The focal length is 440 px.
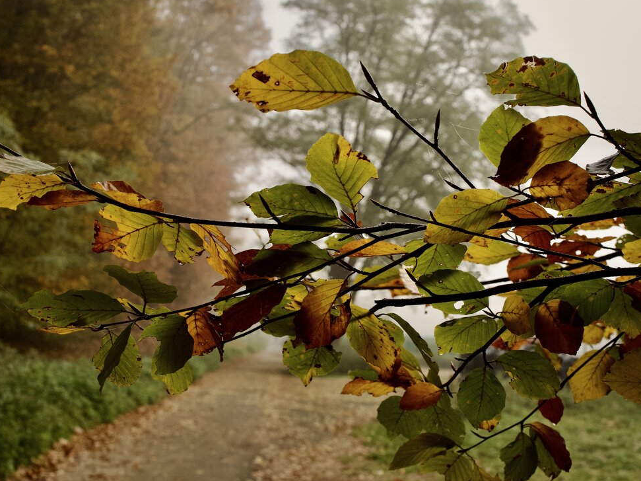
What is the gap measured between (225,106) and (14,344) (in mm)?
8401

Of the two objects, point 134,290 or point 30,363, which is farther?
point 30,363

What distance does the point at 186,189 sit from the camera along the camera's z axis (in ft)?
34.9

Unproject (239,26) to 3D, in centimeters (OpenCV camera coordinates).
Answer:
(-279, -739, 1532)

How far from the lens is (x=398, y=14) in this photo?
11.9 metres

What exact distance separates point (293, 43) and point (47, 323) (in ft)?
43.7

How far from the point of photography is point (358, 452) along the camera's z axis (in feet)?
17.8

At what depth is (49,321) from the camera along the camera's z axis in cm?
38

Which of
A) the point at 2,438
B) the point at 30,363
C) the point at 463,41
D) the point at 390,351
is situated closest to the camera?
the point at 390,351

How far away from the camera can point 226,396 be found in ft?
27.4

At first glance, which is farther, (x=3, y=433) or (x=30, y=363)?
(x=30, y=363)

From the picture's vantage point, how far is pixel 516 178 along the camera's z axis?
0.34 meters

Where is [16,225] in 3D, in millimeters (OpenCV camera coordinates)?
(-3825, -188, 5731)

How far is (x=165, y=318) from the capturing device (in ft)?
1.24

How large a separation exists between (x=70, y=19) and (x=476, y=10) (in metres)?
9.57

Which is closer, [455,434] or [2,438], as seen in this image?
[455,434]

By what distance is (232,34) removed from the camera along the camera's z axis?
1512 centimetres

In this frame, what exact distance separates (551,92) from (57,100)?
7.70 meters

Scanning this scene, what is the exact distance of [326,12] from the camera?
1251cm

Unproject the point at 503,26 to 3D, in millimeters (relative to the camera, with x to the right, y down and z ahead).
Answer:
(4814, -5615, 11414)

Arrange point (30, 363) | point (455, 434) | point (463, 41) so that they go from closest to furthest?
point (455, 434), point (30, 363), point (463, 41)

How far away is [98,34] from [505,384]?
10.2 metres

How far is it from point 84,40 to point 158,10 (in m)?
4.47
